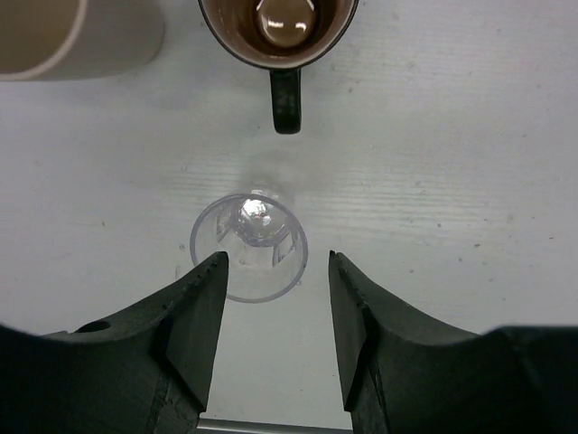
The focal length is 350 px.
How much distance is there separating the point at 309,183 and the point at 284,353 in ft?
0.476

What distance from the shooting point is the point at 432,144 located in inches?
9.25

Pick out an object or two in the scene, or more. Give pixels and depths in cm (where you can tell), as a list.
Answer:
- cream-beige mug [63, 37]
- dark brown mug [280, 27]: 21.3 cm
- small clear glass [248, 246]

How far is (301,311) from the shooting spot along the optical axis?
0.280 metres

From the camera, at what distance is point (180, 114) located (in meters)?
0.236

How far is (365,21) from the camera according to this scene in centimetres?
21.4

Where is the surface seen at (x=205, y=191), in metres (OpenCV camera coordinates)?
(-0.064, -0.020, 0.253)

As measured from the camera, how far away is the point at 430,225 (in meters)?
0.253

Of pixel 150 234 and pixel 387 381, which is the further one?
pixel 150 234

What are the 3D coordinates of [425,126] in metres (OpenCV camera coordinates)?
(0.087, -0.062, 0.231)

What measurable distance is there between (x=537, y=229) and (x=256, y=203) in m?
0.203

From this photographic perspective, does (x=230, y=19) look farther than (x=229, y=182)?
No

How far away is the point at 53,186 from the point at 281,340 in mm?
210

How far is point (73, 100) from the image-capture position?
0.236 meters

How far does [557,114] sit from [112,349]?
0.907 ft

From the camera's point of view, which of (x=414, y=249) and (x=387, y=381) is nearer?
(x=387, y=381)

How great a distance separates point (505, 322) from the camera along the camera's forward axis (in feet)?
0.901

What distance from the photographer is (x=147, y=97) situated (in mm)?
234
